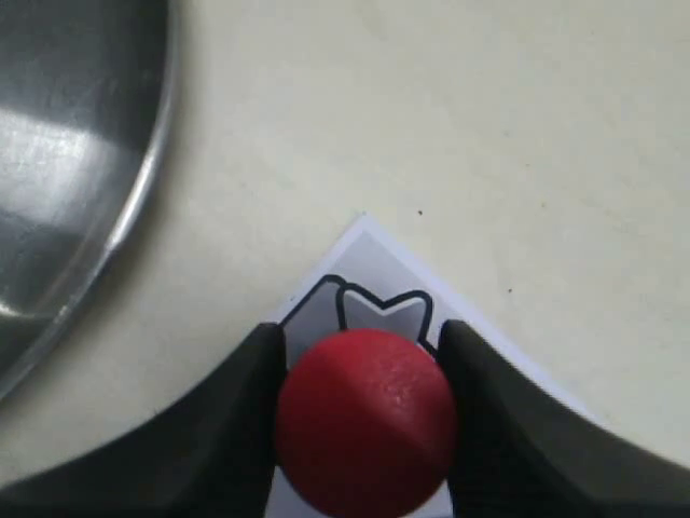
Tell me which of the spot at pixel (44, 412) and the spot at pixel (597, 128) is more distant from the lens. the spot at pixel (597, 128)
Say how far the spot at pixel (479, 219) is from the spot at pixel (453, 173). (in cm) ~1.7 centimetres
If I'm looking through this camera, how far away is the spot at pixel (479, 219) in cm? ~16.5 centimetres
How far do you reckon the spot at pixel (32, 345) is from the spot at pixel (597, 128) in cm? ~17.7 centimetres
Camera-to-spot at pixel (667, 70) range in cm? ~17.8 centimetres
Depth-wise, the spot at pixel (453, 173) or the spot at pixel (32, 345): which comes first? the spot at pixel (32, 345)
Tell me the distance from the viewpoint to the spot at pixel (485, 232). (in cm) ~16.4 centimetres
